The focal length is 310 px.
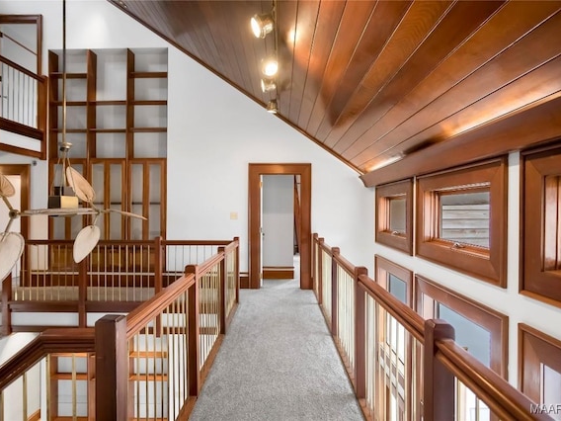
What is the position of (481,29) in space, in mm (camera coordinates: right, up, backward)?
(859, 775, -1329)

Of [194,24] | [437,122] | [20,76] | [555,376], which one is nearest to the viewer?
[555,376]

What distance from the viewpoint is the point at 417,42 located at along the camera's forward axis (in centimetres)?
162

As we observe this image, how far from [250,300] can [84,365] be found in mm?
3213

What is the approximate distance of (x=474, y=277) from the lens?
2304mm

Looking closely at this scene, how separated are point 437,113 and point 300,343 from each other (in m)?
2.25

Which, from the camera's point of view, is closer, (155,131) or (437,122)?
(437,122)

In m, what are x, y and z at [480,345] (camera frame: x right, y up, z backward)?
(1.62, -1.09, -2.51)

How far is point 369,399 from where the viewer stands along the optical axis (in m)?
1.95

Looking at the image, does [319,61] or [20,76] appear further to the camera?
[20,76]

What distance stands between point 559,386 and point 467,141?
1.49 metres

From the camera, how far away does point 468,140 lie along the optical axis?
6.86 feet

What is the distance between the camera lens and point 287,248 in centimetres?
607

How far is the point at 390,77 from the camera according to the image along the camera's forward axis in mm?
2043

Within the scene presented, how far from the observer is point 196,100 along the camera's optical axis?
16.9 ft

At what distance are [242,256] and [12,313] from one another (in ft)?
10.4

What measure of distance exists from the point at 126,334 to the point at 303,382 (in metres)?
1.53

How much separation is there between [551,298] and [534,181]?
64cm

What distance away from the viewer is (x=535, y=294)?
1745mm

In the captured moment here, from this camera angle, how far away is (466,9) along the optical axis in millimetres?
1275

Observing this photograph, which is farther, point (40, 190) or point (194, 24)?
point (40, 190)

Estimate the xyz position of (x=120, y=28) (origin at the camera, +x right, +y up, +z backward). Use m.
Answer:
(-2.67, 3.04, -5.13)

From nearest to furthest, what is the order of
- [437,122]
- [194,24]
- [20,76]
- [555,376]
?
[555,376]
[437,122]
[194,24]
[20,76]
